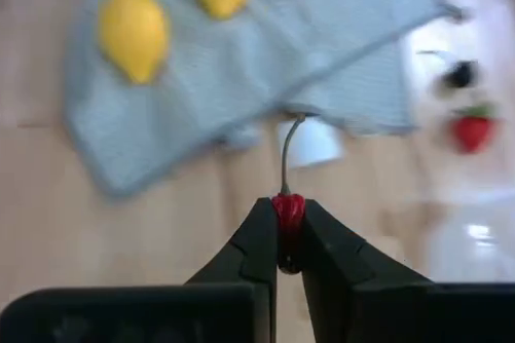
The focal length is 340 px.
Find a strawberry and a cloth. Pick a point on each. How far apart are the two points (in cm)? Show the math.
Strawberry: at (473, 126), depth ≈ 29.5 cm
Cloth: at (301, 55), depth ≈ 27.0 cm
Difference across the image ≈ 16.5 cm
Depth difference = 29.5 − 27.0 = 2.5 cm
Total distance = √(difference across the image² + depth difference²) = √(16.5² + 2.5²) = 16.7 cm
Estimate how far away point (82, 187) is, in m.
0.21
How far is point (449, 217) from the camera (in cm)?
28.6
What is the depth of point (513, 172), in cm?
33.4
